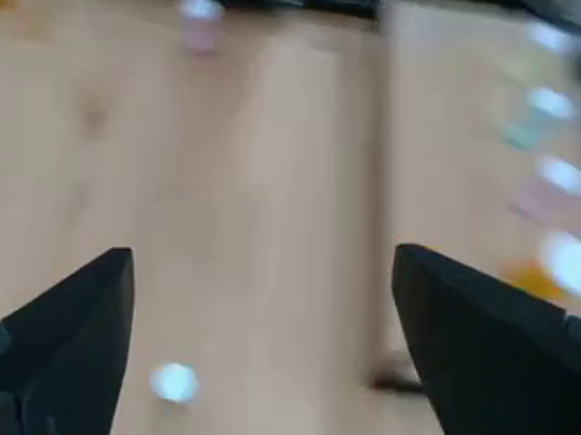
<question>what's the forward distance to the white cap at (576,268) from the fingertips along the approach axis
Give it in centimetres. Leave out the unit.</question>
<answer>26.4</answer>
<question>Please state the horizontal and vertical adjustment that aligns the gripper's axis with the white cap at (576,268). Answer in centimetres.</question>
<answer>25.3 right and 15.2 down</answer>
